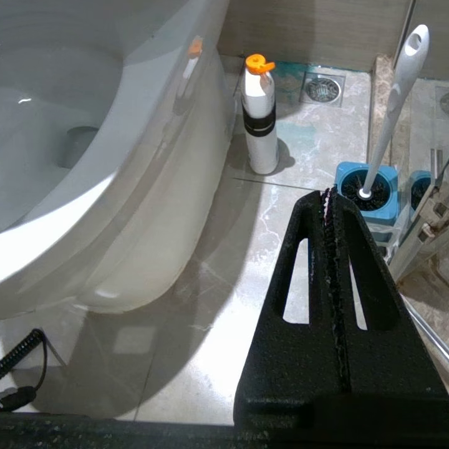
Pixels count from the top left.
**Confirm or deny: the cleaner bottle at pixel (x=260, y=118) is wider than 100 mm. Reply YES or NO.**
NO

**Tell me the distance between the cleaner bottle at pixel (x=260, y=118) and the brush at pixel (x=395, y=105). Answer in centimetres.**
28.8

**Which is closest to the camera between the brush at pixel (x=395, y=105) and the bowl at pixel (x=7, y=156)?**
brush

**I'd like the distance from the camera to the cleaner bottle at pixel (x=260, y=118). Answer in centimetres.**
68.7

